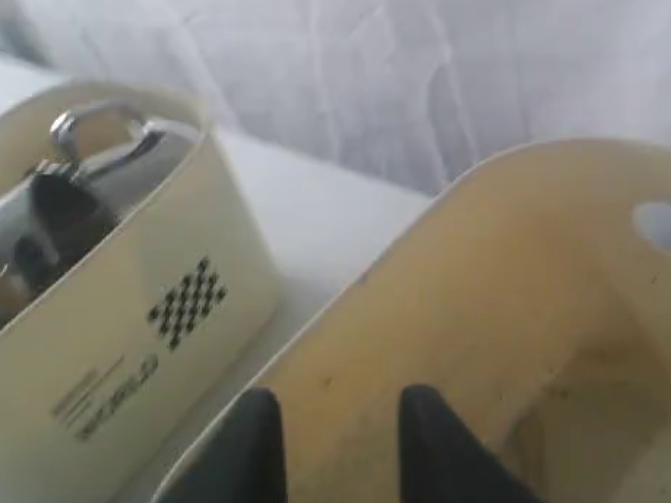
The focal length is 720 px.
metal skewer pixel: No metal skewer in this image
the point at [132, 50] range from camera: 74 cm
farther from viewpoint the point at [376, 241] vs the steel mug: The point at [376, 241]
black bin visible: N
